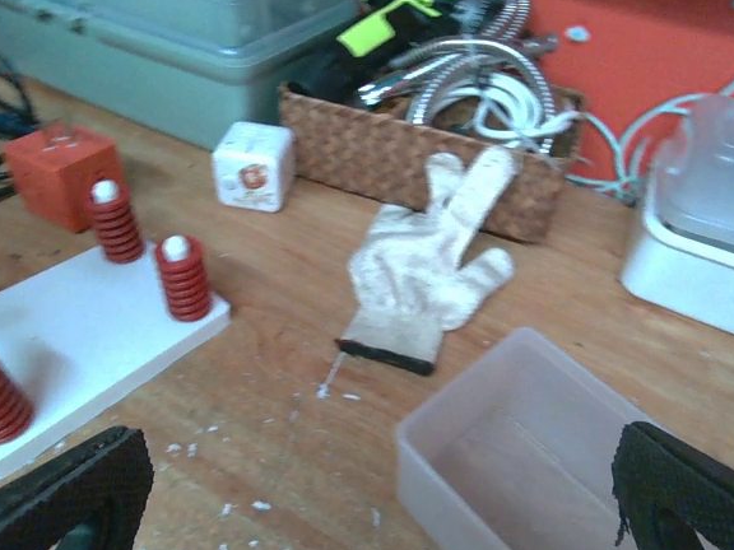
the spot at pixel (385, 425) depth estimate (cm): 31
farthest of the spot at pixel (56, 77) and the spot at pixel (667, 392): spot at pixel (56, 77)
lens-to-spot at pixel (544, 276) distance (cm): 42
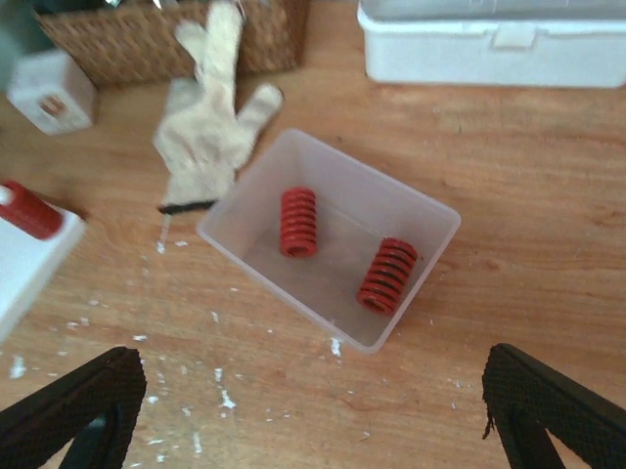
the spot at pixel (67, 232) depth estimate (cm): 34
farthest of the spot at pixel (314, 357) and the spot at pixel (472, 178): spot at pixel (472, 178)
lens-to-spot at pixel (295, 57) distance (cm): 40
